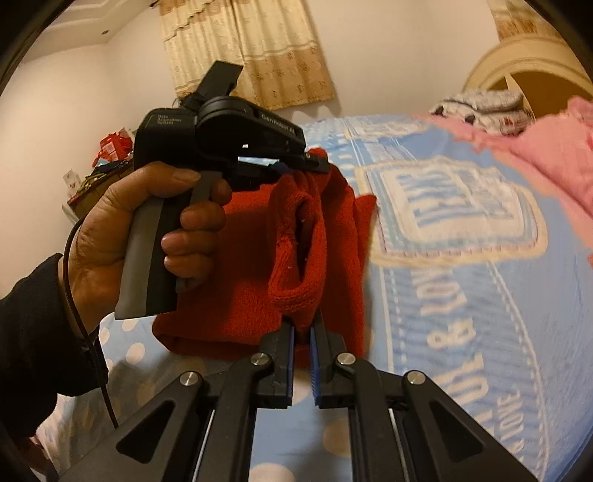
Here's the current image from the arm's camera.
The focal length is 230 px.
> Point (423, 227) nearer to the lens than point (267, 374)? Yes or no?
No.
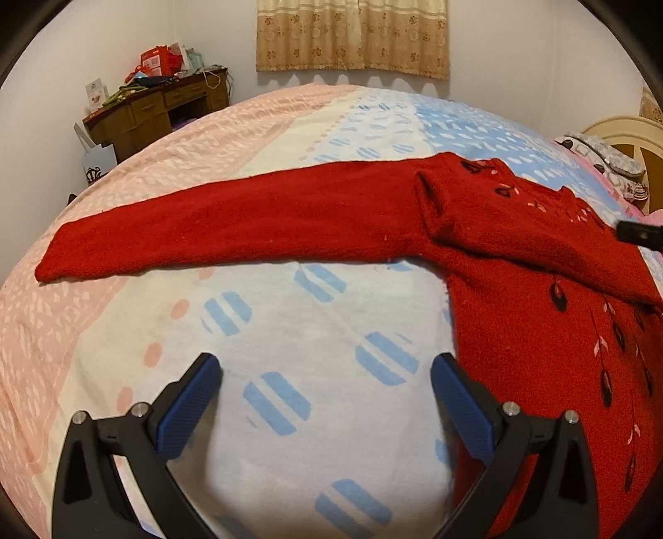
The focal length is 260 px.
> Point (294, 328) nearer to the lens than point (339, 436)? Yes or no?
No.
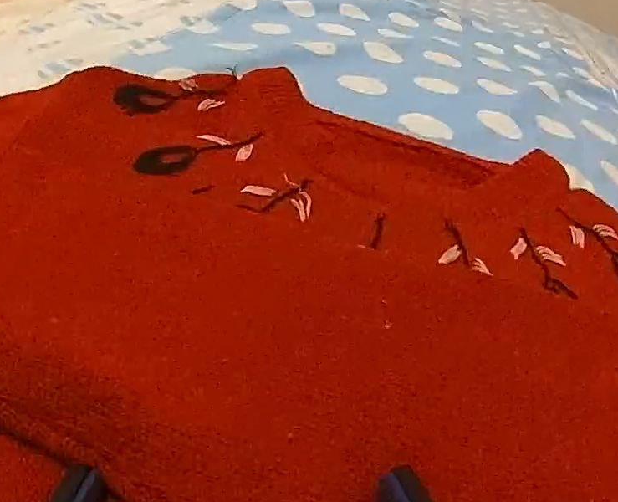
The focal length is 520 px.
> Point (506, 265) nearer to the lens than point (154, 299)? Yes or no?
No.
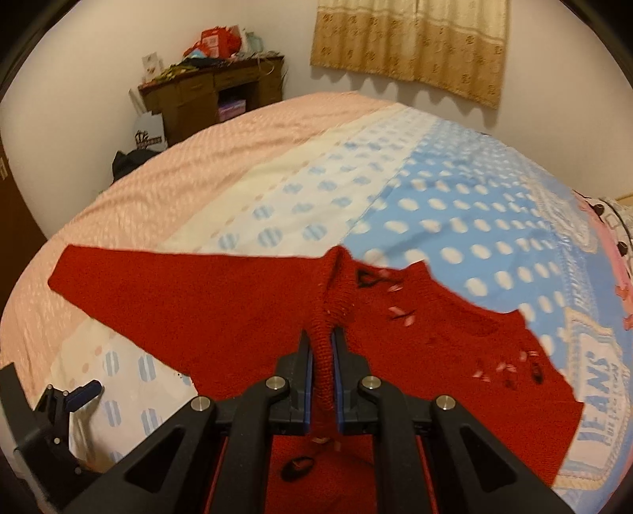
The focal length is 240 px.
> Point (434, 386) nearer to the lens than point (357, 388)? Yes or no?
No.
